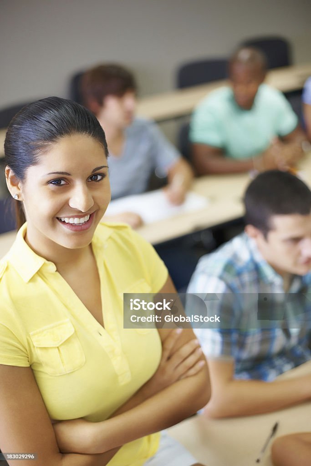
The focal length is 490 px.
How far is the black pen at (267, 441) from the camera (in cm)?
99.4
